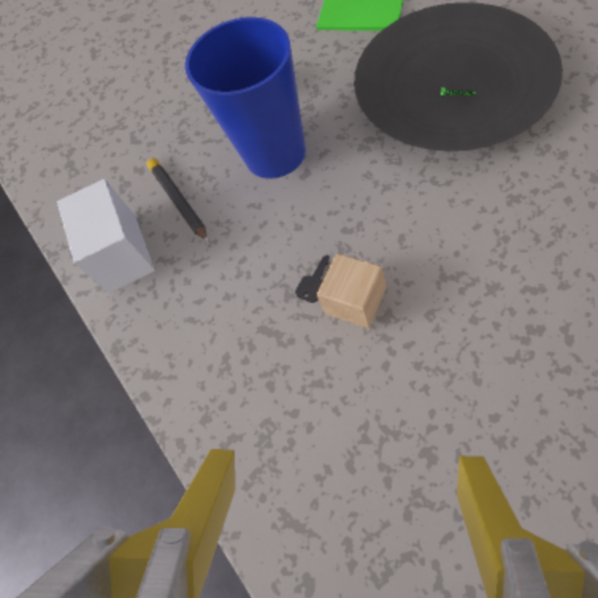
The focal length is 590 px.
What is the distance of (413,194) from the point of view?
47.6cm

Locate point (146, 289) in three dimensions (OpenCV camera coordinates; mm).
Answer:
(-125, -8, 491)

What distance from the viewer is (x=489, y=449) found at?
38.0 cm

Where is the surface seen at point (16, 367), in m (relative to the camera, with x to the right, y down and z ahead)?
(-0.592, 0.141, 1.285)

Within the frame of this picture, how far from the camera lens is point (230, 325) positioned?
1.509 feet

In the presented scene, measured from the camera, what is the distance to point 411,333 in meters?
0.425

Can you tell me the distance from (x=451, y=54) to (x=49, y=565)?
1.064m

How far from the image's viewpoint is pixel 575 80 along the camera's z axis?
49.1cm

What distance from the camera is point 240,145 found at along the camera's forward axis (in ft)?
1.550

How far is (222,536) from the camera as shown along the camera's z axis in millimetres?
395

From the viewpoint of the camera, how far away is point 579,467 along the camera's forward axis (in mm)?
364
